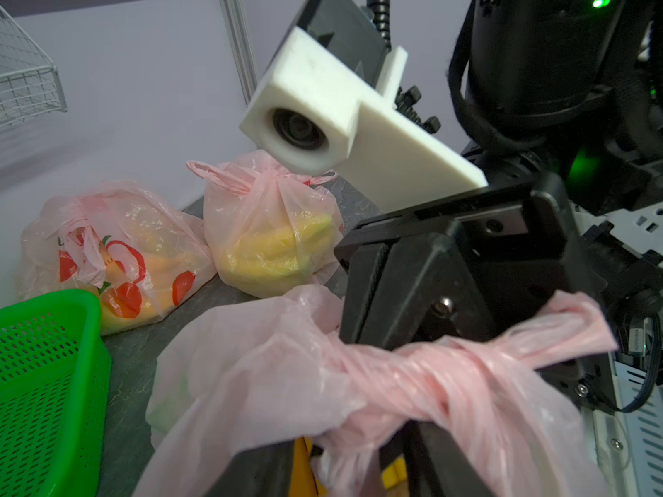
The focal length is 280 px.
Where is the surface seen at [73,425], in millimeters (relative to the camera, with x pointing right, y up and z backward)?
(-223, -144, -253)

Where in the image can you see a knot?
[427, 365]

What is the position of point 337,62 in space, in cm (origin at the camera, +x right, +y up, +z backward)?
(0.2, 5.0, -7.9)

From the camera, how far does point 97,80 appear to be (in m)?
0.501

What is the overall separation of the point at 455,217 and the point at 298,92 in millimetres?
65

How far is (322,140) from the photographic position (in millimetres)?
80

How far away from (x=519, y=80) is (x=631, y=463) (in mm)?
390

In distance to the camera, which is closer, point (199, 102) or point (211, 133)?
point (199, 102)

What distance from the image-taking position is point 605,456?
0.277m

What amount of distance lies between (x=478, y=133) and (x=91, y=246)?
0.446 metres

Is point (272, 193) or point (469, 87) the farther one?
point (272, 193)

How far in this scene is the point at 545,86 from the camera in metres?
0.101

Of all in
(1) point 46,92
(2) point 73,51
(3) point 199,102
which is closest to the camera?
(1) point 46,92

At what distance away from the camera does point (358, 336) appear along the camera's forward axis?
0.091 meters

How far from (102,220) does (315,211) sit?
0.300 metres

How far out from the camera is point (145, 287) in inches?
15.47

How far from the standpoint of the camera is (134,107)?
559 mm

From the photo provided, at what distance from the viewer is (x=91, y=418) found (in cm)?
29.5
